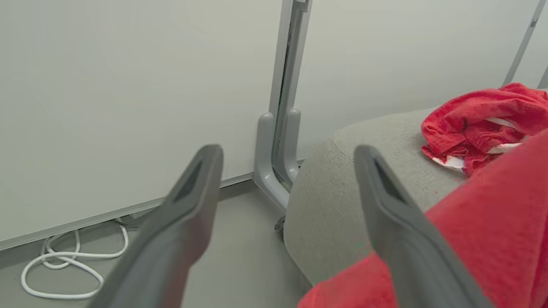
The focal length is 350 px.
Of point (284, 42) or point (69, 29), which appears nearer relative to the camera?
point (69, 29)

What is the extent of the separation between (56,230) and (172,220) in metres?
0.719

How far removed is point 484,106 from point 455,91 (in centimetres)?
84.1

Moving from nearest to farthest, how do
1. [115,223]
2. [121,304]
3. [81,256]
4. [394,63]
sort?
1. [121,304]
2. [81,256]
3. [115,223]
4. [394,63]

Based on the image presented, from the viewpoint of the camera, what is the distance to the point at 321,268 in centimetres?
53.4

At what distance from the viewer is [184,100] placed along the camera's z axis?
2.217ft

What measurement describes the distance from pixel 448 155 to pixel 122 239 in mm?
648

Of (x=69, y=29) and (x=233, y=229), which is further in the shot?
(x=233, y=229)

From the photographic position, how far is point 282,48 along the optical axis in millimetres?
727

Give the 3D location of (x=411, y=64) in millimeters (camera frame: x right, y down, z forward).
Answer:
(396, -258, 967)

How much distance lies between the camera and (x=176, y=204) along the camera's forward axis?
0.279 feet

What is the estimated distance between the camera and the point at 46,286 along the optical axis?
657mm

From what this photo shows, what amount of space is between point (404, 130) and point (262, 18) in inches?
13.71

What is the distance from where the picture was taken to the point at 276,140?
86.3cm

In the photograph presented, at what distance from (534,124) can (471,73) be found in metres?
0.907

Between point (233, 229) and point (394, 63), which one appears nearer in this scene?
point (233, 229)

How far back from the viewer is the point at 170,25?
0.588m

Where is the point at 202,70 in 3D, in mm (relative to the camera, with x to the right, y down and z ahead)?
(-133, -159, 662)

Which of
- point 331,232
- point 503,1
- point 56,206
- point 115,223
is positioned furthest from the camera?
point 503,1

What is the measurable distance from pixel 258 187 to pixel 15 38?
1.805ft

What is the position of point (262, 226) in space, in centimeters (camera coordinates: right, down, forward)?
(-2.4, 16.8, 82.9)

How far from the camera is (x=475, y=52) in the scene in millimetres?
1096

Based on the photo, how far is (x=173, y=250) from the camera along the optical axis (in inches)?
2.91
